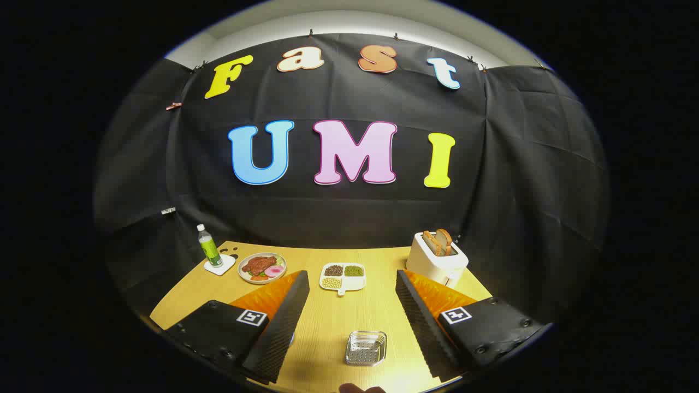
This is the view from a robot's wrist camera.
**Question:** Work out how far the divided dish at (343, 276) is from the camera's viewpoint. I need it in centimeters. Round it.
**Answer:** 58 centimeters

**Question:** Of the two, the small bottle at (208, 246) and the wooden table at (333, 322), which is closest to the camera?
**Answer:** the wooden table

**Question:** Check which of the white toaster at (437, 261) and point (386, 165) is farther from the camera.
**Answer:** point (386, 165)

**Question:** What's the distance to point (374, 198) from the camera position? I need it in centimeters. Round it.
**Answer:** 84 centimeters

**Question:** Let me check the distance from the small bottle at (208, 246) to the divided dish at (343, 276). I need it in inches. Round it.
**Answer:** 22 inches

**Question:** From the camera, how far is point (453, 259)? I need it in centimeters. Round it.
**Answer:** 41 centimeters

